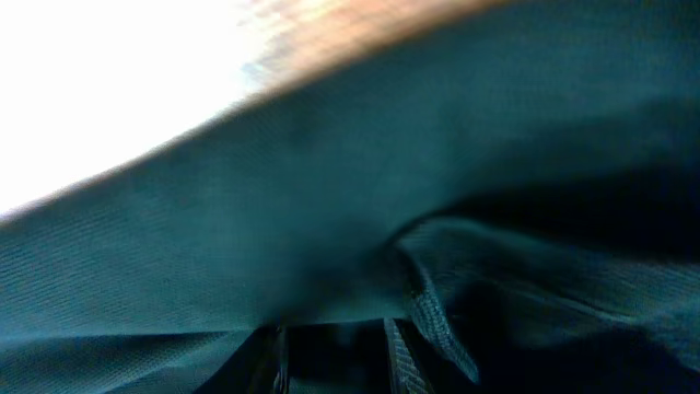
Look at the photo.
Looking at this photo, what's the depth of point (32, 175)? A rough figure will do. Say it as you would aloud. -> seven centimetres
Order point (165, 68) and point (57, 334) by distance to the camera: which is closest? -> point (165, 68)
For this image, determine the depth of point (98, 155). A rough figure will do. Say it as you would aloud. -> seven centimetres
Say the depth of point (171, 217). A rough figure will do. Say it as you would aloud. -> eight centimetres
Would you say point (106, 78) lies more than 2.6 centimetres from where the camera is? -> yes
